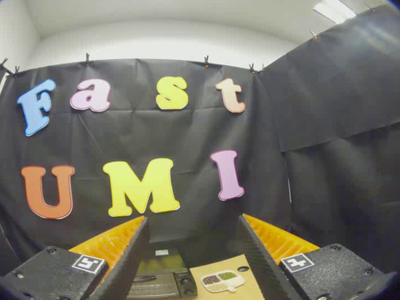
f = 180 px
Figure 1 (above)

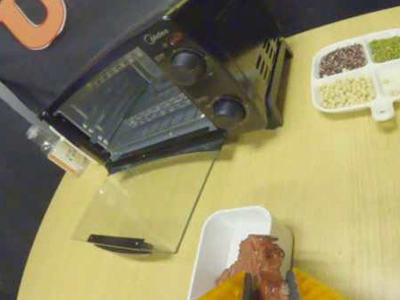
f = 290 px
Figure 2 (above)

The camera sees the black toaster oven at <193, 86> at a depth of 30.2 centimetres.
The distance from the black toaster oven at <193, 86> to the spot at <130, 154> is 23.1 centimetres.
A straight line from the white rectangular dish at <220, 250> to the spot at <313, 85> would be 25.2 centimetres long.
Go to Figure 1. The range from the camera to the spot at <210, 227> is 84.4 centimetres.
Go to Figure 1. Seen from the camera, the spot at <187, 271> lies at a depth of 43.9 centimetres.
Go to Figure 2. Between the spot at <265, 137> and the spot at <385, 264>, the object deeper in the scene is the spot at <265, 137>.
